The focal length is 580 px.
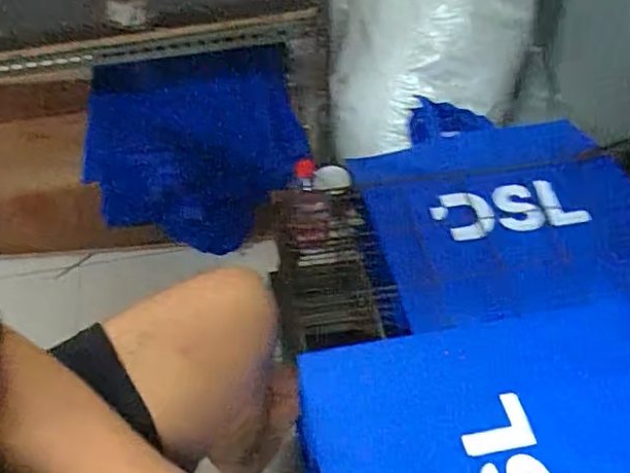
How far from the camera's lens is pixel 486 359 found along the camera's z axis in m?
0.78

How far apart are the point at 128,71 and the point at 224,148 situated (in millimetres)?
242

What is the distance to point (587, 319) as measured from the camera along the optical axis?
829 millimetres

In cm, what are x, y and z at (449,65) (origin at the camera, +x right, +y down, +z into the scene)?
(27.7, -35.3, 121.0)

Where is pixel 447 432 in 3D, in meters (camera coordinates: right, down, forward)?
(0.162, 0.240, 0.719)

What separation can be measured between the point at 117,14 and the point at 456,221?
30.09 inches

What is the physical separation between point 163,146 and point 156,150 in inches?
0.75

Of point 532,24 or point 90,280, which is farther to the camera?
point 90,280

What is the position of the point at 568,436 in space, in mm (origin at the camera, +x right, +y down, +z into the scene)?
(311, 245, 723)

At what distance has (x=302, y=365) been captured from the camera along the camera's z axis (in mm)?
759

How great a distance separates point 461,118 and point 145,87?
643mm

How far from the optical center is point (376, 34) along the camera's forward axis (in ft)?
4.18

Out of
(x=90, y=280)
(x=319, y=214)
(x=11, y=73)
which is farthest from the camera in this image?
(x=90, y=280)

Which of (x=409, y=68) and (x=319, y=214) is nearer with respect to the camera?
(x=319, y=214)

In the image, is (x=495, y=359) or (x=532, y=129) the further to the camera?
(x=532, y=129)

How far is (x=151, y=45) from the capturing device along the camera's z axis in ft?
3.73

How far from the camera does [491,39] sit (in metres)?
1.19

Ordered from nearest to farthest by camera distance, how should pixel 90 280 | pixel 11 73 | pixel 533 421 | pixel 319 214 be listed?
pixel 533 421, pixel 319 214, pixel 11 73, pixel 90 280

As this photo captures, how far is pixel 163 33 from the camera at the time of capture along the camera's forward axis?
1.11 m

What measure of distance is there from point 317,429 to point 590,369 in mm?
372

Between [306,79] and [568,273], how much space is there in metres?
0.88

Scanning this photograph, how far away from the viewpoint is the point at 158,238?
1.31 metres

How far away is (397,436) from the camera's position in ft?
2.35
